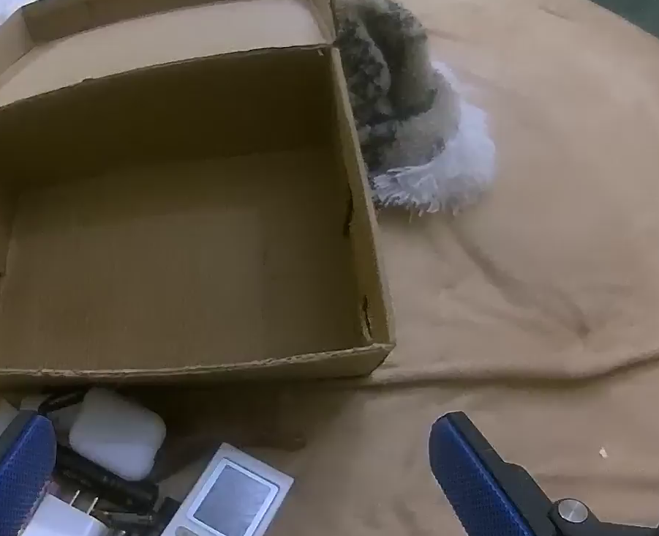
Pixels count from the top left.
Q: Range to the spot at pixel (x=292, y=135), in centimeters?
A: 32.0 centimeters
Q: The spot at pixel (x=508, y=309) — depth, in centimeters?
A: 29.5 centimeters
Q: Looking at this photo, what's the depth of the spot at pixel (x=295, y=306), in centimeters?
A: 29.0 centimeters
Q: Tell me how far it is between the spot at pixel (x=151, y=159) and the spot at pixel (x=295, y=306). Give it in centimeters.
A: 16.1 centimeters
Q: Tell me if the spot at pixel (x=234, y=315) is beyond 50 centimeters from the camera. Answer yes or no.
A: no
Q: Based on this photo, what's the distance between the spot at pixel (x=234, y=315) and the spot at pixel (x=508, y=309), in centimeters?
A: 18.7 centimeters
